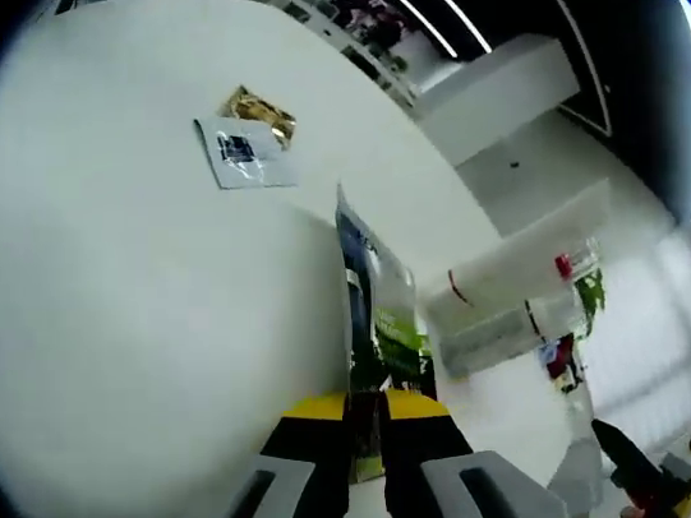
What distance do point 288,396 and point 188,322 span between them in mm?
51

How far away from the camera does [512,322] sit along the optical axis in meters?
0.166

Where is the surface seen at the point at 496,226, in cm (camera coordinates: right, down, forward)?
(158.2, -36.5, 252.4)

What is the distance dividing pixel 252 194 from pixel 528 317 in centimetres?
20.0

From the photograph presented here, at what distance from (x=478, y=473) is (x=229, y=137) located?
0.204 metres

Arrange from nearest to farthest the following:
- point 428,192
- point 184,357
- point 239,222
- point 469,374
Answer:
point 184,357
point 239,222
point 469,374
point 428,192

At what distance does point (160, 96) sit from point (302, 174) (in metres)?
0.124

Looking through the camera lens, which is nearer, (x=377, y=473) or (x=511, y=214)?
(x=377, y=473)

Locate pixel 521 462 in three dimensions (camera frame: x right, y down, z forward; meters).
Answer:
(0.235, 0.271, 0.225)

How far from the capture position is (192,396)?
0.075 metres

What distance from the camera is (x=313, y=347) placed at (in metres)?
0.124

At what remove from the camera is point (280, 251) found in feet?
0.461

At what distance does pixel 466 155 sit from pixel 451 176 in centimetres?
213.7

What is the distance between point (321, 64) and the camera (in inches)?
17.20

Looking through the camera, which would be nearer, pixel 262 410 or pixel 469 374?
pixel 262 410

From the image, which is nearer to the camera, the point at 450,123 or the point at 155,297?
the point at 155,297

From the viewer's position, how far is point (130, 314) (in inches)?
2.85

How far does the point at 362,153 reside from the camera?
0.304 meters

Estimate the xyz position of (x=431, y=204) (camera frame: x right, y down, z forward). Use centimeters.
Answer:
(13.7, -8.9, 41.5)

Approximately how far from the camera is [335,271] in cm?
16.5

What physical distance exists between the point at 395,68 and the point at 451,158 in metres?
3.002

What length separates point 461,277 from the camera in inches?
7.93

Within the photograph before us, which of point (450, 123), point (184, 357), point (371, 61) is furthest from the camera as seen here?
point (450, 123)
